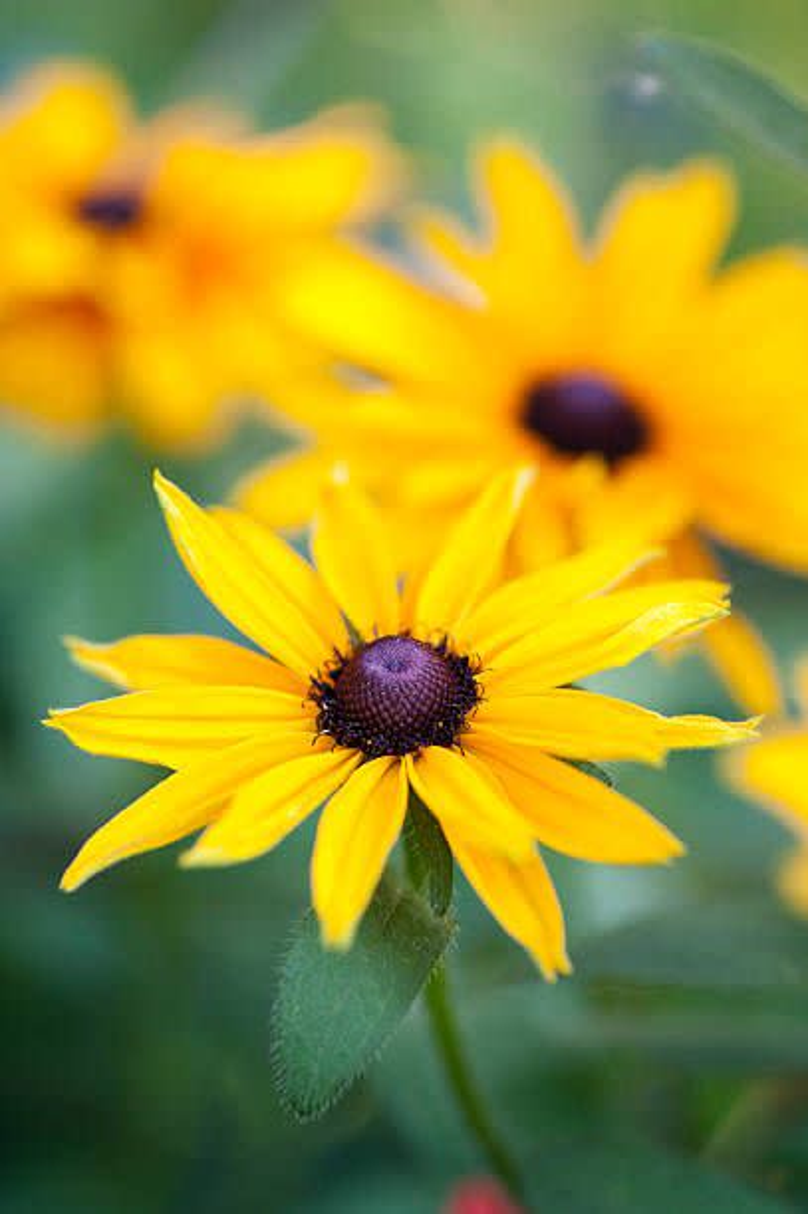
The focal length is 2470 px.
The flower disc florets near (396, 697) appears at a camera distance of 26.1 cm.
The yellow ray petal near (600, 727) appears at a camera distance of 24.4 cm.
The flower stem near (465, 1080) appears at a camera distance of 27.9 cm.
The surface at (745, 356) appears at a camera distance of 34.3 cm.
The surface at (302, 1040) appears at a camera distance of 23.5 cm.
